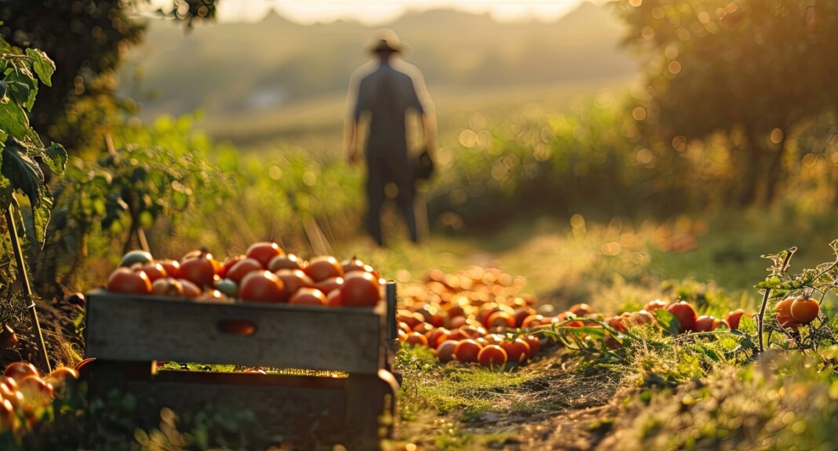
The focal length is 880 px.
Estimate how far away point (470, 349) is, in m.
5.359
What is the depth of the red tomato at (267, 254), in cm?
425.0
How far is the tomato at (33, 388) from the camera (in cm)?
377.0
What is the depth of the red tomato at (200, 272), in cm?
392.4
